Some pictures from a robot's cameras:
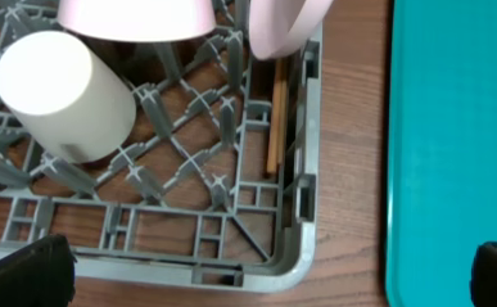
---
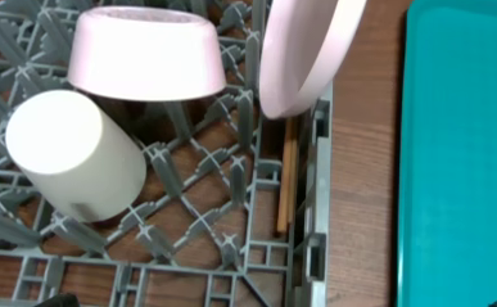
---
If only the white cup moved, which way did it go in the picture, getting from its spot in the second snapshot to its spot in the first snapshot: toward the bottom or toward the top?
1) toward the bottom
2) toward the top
2
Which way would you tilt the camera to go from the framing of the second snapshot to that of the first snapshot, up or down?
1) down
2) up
1
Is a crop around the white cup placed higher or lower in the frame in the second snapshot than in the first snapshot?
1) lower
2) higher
1
